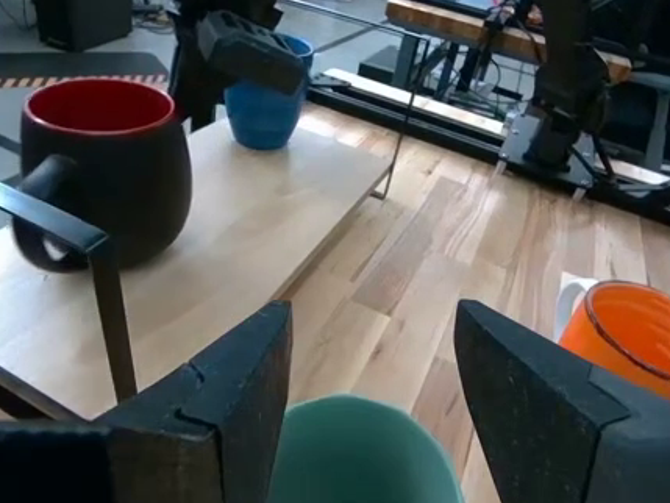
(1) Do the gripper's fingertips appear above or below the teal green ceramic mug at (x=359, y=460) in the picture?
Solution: Above
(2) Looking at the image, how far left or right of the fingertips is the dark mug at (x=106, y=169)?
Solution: 138 millimetres to the left
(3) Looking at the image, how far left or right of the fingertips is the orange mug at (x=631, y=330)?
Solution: 190 millimetres to the right
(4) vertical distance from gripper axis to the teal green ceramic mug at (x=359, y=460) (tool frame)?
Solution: 126 millimetres down
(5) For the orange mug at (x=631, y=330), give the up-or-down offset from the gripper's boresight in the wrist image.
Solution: 121 millimetres down
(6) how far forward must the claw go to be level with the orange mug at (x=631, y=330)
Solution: Approx. 202 millimetres
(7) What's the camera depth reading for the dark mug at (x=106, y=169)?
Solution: Approx. 282 millimetres
